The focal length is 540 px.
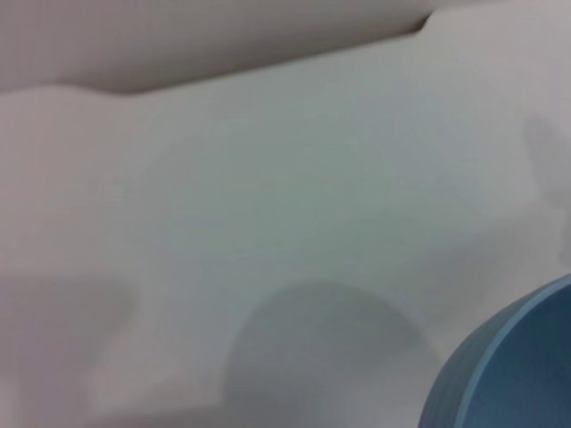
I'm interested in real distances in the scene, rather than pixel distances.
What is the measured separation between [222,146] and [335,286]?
0.409ft

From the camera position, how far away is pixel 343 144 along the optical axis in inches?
16.33

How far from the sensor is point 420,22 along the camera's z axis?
544 mm

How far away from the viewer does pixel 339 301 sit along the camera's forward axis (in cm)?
34.1

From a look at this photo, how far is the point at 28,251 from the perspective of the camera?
30.7 centimetres

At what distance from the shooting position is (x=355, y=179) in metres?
0.400

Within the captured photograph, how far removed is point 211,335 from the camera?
0.306 m

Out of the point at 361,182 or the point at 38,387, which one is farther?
the point at 361,182

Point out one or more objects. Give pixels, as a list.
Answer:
- bowl [517, 374]

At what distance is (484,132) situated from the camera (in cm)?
47.6

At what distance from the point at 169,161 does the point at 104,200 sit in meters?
0.051

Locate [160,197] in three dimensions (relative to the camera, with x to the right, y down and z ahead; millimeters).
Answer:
(-75, -12, 344)

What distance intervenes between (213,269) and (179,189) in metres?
0.060

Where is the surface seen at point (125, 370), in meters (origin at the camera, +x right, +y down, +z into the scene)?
(-0.080, 0.080, 0.285)

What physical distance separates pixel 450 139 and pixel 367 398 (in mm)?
239

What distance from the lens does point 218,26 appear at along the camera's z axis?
16.29 inches
